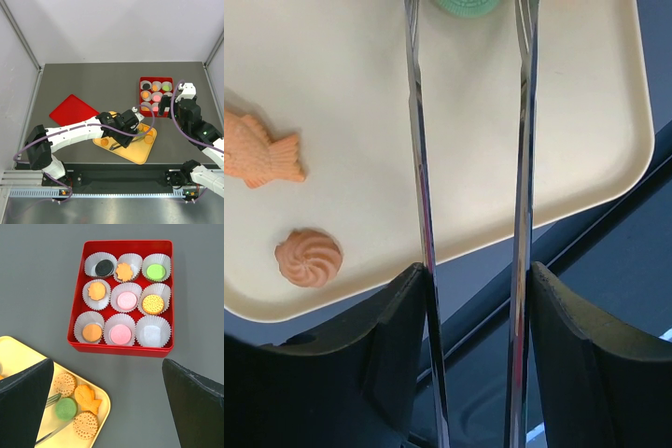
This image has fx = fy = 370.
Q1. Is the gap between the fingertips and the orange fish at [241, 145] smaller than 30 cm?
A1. Yes.

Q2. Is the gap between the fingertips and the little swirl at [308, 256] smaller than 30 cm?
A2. Yes.

